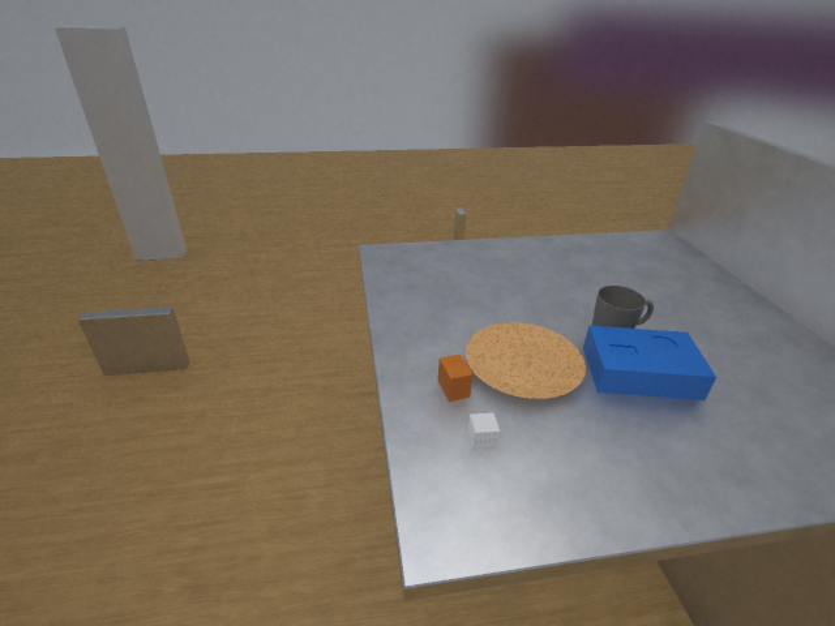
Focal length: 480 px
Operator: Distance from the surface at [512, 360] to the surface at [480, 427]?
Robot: 19.7 centimetres
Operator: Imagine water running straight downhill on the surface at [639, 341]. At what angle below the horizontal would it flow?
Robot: 1 deg
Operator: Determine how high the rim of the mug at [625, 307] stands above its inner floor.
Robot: 7.2 centimetres
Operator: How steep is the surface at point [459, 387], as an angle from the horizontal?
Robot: 90 deg
